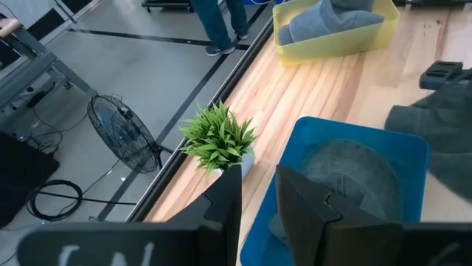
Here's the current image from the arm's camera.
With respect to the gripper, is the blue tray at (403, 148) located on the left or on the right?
right
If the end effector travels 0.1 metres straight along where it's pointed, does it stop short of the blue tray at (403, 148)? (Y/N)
Y
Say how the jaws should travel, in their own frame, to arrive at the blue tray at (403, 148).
right 0.227 metres / down 0.079 metres / forward 0.217 metres
